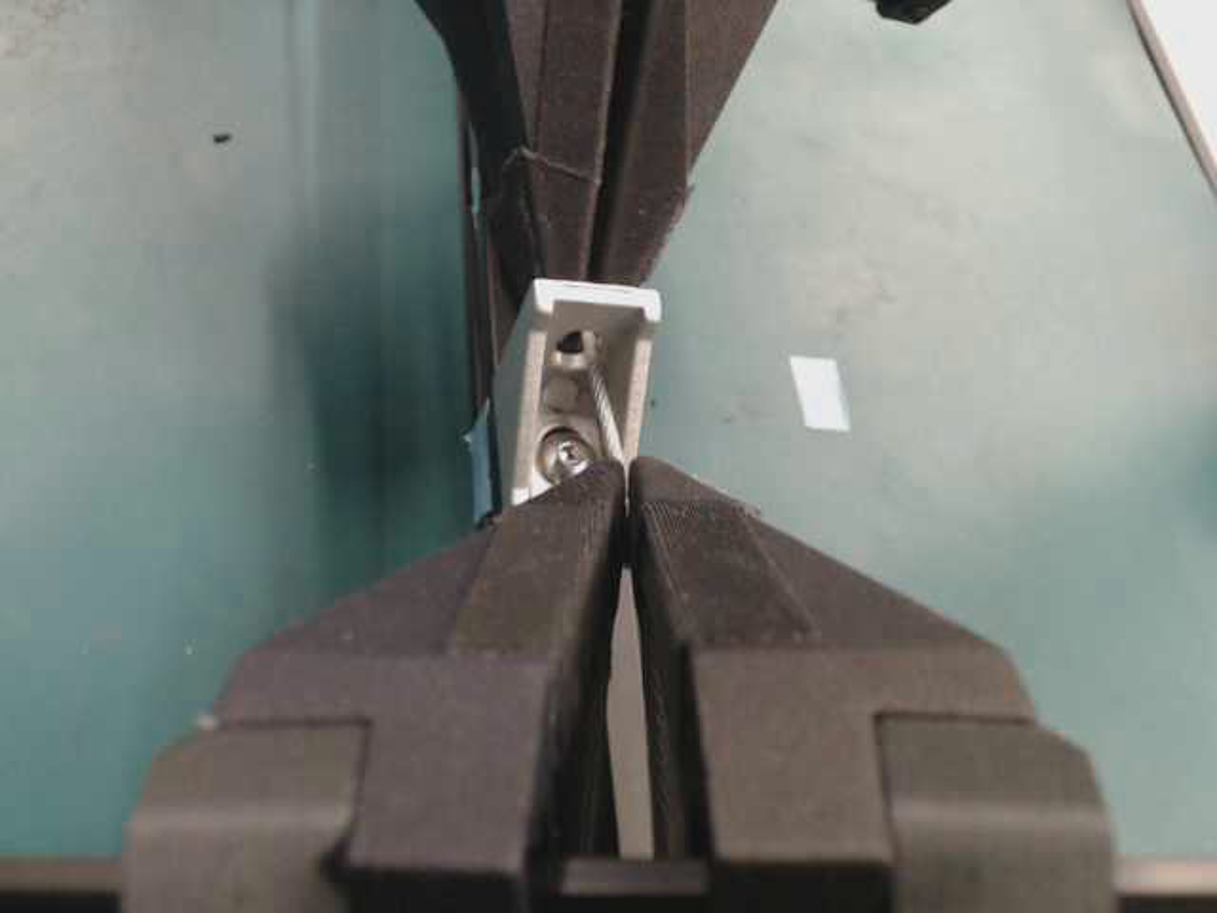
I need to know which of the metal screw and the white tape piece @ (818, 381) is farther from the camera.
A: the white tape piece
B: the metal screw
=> A
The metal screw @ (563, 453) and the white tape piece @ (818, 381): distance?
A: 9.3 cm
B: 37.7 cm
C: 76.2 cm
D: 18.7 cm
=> A
